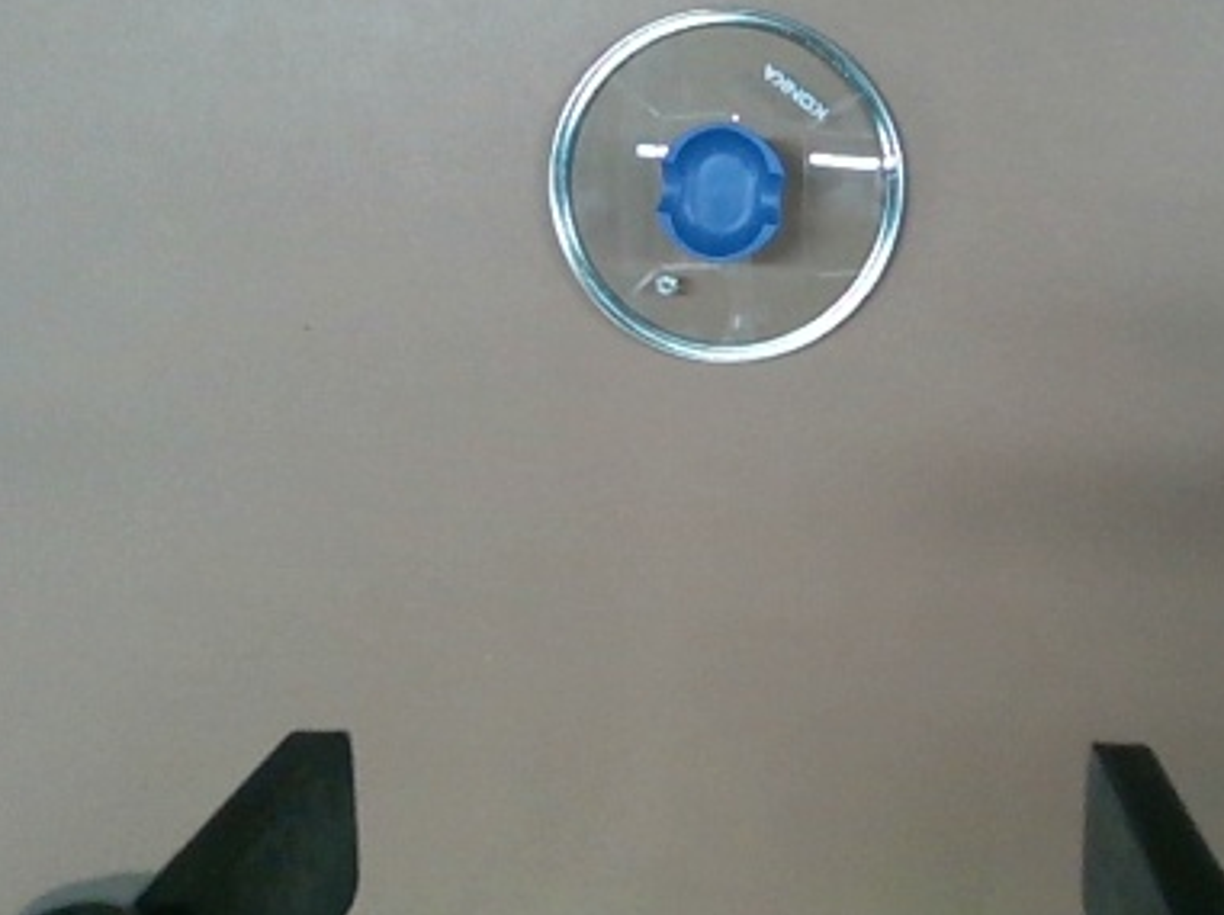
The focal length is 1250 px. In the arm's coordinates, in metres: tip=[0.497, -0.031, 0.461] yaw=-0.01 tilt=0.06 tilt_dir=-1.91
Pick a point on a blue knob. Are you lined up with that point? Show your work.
Blue knob: at (721, 171)
Spot straight below the gripper: (797, 338)
Gap right in the image ≈ -0.031 m
Gap up in the image ≈ 0.084 m
Image right, in the arm's axes = (cos(yaw), sin(yaw)) = (cos(-0.01), sin(-0.01)) = (1.000, -0.010)
Image up, in the arm's axes = (-sin(yaw), cos(yaw)) = (0.010, 1.000)
Move = gap right * image right + gap up * image up = -0.031 * (1.000, -0.010) + 0.084 * (0.010, 1.000) = (-0.030, 0.084) m
Target = tip + move = (0.497, -0.031) + (-0.030, 0.084) = (0.467, 0.053) m
Distance to move = sqrt((-0.030)^2 + 0.084^2) = 0.089 m
Lined up (within 0.02 m)? 0.089 >= 0.02, so no
